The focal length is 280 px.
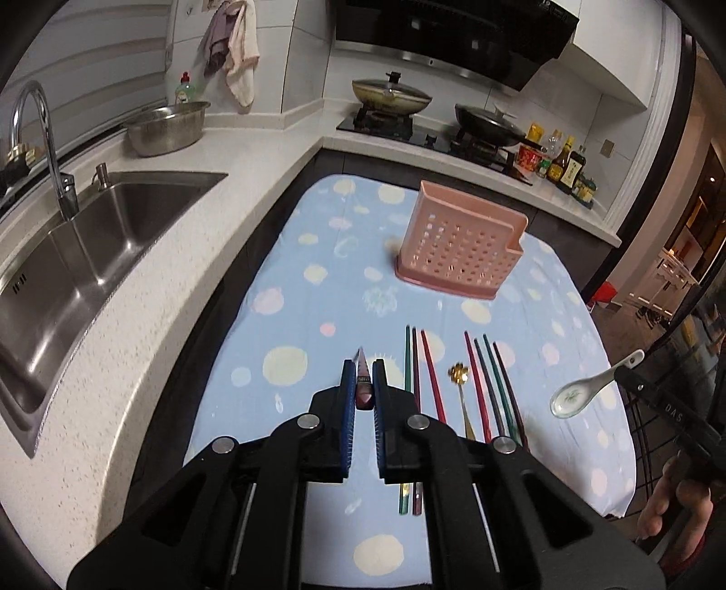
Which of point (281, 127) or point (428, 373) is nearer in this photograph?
point (428, 373)

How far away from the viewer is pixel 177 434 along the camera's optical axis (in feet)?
0.747

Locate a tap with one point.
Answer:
(50, 151)

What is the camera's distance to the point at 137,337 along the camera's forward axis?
0.209 metres

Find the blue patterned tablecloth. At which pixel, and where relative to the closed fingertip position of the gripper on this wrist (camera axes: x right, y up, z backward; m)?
[318, 318], offset (-0.057, 0.005, -0.219)

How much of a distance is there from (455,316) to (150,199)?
26.39 inches

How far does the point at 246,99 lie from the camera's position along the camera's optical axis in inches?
25.61

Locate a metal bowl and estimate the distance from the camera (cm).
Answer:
(166, 127), 48.2 cm

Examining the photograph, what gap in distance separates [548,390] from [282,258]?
45.5 cm

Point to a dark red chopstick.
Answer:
[363,386]

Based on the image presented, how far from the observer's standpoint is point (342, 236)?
1.564 feet

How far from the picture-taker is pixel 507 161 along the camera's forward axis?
946 millimetres

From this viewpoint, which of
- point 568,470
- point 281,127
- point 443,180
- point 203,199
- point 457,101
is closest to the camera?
point 568,470

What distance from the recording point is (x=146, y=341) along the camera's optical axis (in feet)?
0.688

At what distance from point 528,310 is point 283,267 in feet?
1.414

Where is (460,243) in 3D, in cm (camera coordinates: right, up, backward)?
(13.6, 7.3, -37.3)

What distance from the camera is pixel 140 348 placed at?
0.203 metres

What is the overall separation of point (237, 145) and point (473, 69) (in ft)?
3.527

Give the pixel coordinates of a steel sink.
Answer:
(91,241)

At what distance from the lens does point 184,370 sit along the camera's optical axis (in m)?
0.260

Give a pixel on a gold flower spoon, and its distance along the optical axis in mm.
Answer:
(459, 377), 322 mm

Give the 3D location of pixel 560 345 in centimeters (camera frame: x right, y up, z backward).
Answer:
(35.5, -9.1, -40.6)

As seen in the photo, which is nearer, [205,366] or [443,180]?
[205,366]
